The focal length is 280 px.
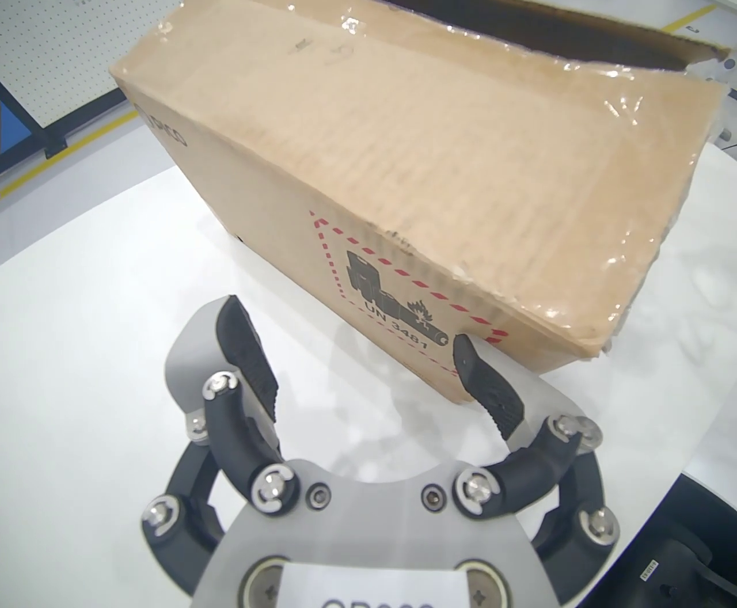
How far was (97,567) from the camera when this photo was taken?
177 mm

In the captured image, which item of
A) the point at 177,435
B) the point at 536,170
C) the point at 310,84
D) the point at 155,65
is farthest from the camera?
the point at 177,435

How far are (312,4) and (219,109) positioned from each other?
9.2 cm

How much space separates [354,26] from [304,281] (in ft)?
0.560

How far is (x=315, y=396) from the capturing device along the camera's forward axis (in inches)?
8.99

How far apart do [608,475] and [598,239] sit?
20.7cm

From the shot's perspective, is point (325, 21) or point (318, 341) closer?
point (325, 21)

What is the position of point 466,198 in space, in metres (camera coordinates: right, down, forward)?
(0.034, -0.039, 0.101)

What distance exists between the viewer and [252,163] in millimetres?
125

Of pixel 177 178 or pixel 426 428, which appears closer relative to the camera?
pixel 426 428

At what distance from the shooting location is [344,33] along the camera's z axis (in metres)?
0.137

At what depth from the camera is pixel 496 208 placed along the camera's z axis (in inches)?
3.90

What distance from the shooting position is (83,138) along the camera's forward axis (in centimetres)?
145.7

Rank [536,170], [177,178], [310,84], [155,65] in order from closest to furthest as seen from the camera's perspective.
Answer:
[536,170]
[310,84]
[155,65]
[177,178]

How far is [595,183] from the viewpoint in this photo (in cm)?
9.9

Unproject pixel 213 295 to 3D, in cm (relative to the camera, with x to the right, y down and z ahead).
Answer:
(-16.4, -0.9, 27.3)

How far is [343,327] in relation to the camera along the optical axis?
0.253 meters

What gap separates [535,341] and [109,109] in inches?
99.81

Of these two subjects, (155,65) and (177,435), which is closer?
(155,65)

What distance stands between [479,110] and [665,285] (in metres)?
0.289

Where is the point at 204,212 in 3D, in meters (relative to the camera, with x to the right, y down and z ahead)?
(-0.205, -0.111, 0.321)

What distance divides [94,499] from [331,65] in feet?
1.138

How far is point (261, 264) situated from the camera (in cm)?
28.6
